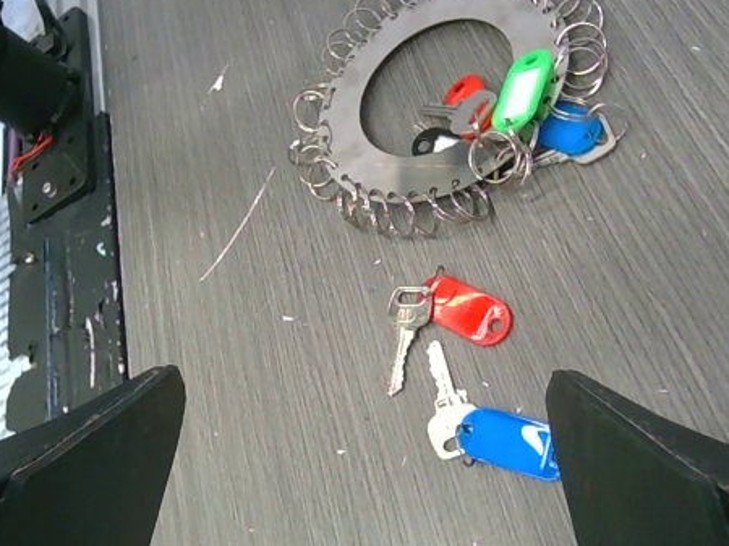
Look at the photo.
From the camera's view, does the red-tagged key at (480, 316) sit left or right of the gripper?
right

Distance check: which is closer to the gripper's fingertips, the green-tagged key at (527, 85) or the blue tag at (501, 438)?
the blue tag

Which direction on screen, down or up, brings the green-tagged key at (527, 85) to the red-tagged key at (480, 316)?
down

